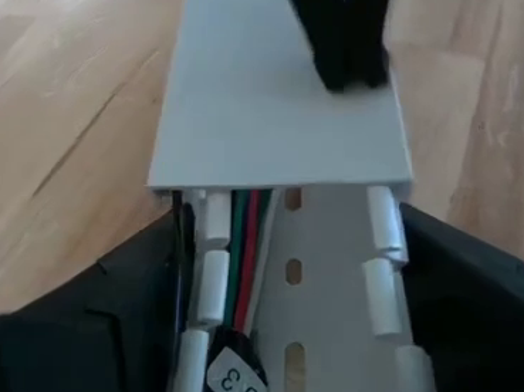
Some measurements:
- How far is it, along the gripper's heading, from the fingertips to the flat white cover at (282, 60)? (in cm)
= 0.9
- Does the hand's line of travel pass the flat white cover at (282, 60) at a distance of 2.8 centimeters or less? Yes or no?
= no
